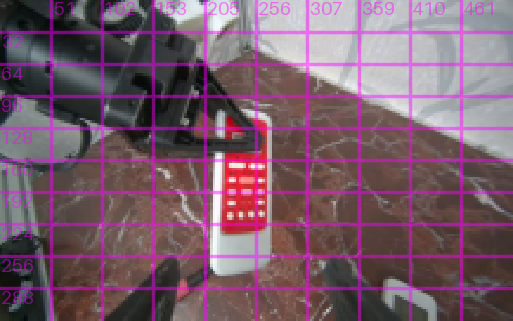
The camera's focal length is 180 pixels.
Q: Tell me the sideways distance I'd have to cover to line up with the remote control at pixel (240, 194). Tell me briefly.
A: 0.006 meters left or so.
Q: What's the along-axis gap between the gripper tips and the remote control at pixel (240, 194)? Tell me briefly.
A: Estimated 0.063 meters.
